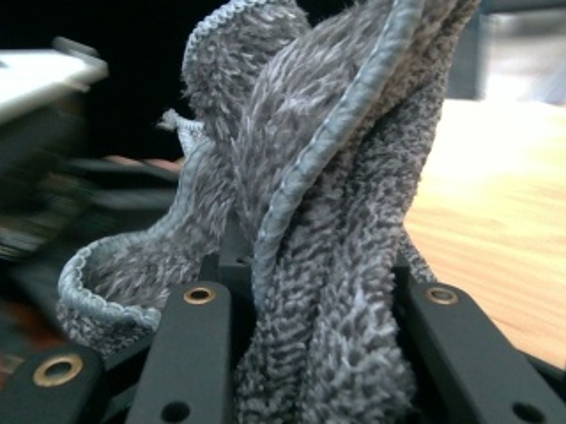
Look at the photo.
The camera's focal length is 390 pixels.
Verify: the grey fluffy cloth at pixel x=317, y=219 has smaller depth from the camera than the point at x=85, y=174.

Yes

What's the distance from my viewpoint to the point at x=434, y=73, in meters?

0.076 m

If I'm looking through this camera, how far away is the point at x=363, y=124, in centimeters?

7.6 cm

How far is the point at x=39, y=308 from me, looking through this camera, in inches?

4.9 in

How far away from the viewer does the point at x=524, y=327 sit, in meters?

0.238 m

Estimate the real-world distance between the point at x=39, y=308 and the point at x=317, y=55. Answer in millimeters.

119 mm

